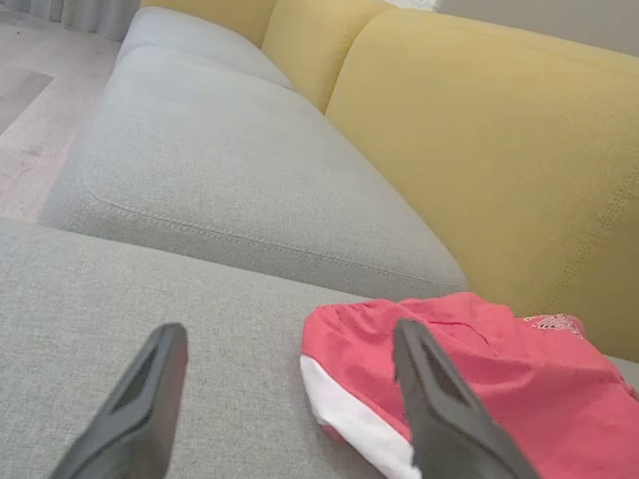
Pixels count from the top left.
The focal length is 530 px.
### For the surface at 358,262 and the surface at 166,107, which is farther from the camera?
surface at 166,107

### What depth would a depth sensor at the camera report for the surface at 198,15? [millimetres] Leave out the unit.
2674

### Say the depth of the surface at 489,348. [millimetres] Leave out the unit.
342

